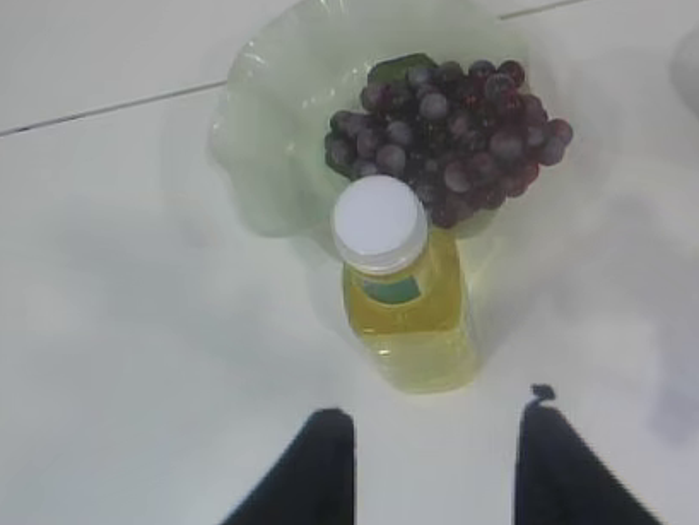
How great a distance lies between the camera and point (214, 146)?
0.580 m

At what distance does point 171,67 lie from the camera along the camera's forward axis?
26.63 inches

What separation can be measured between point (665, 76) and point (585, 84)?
2.21 inches

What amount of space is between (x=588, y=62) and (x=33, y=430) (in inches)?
18.11

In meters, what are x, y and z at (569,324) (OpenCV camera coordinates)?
(0.141, 0.039, 0.528)

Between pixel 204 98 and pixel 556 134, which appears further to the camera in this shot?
pixel 204 98

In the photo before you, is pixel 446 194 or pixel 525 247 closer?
pixel 446 194

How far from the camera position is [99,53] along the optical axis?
69.6 cm

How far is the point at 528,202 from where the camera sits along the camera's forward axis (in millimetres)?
566

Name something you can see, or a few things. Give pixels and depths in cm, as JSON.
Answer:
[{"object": "green plate", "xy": [276, 120], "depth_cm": 60.8}, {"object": "yellow bottle", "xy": [400, 291], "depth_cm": 39.2}]

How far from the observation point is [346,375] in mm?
549

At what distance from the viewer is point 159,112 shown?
662 millimetres

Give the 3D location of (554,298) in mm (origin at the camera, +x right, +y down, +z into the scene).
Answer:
(133, 23, 537)

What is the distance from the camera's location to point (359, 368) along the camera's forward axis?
54.8cm

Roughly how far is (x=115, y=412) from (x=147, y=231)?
0.131m

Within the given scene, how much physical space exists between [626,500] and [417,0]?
1.779 ft

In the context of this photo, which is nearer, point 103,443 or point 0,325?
point 103,443

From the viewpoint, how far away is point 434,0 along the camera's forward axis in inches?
23.06
